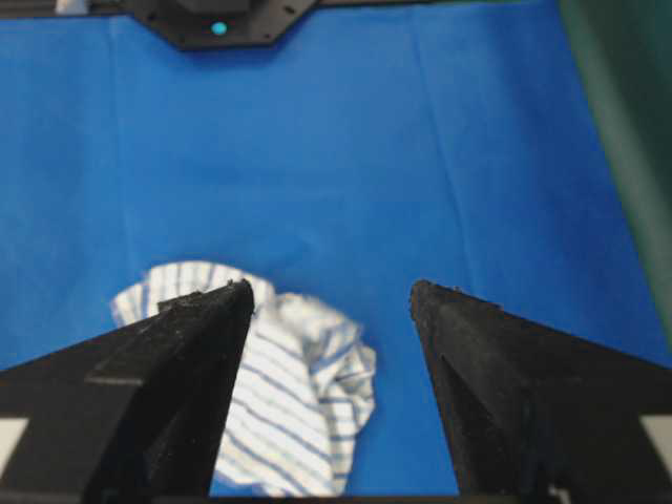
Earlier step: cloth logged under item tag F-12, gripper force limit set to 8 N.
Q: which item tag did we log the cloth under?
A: The cloth was logged under tag F-12.
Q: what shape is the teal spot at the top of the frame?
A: It's a small round dot.
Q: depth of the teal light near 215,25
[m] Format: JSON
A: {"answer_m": 0.607}
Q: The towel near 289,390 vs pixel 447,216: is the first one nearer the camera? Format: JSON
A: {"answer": true}
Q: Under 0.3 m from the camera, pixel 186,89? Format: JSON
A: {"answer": false}
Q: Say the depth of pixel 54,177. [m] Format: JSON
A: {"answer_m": 0.548}
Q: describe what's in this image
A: Two dark gripper fingers point toward a crumpled striped cloth on a blue surface, with a black device with a teal spot at the top and a green strip on the right.
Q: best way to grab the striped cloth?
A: Pinch a raised fold, lift gently.
